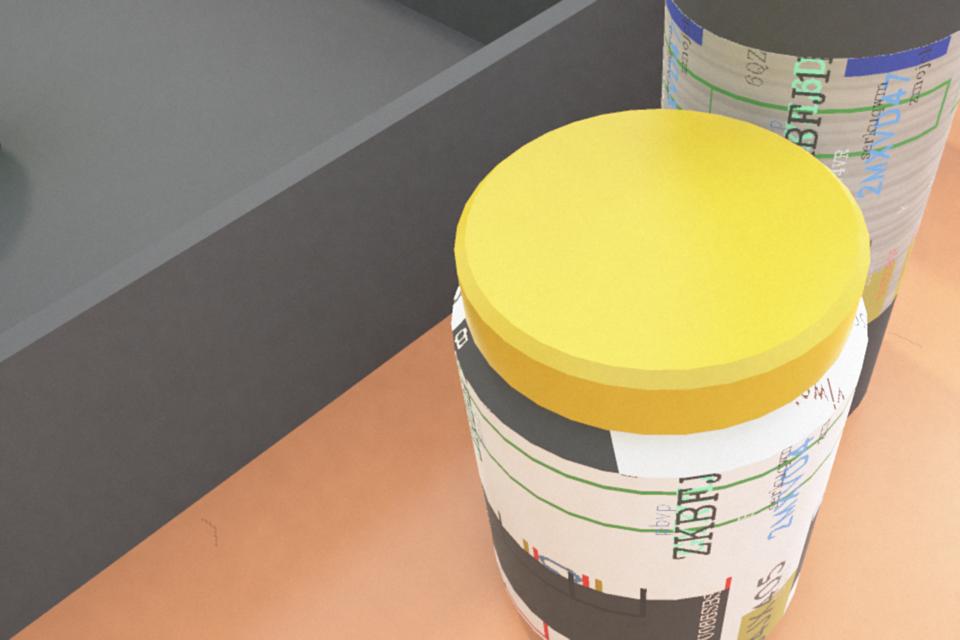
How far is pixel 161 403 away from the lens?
0.740ft

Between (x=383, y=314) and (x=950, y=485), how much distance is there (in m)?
0.155

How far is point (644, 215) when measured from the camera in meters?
0.153

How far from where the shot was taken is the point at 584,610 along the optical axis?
0.183 metres

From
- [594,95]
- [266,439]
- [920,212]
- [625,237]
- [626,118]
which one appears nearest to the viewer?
[625,237]

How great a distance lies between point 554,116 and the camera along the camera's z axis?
0.901ft

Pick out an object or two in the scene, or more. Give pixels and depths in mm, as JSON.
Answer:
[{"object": "jar", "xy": [657, 369], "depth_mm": 131}]

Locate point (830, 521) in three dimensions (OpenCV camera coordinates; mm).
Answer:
(86, 49, 227)

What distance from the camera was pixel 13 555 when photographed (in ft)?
0.714

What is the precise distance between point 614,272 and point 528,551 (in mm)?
65

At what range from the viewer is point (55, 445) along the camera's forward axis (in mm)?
210

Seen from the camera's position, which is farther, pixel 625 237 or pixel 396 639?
pixel 396 639

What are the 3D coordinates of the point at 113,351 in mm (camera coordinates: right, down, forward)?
(-82, 7, 208)

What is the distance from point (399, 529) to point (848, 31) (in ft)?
0.511

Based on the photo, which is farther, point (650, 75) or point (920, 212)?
point (650, 75)

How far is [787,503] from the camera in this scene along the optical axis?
15.8 centimetres

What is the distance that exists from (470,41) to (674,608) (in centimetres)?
27.9

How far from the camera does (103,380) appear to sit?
21.0 cm
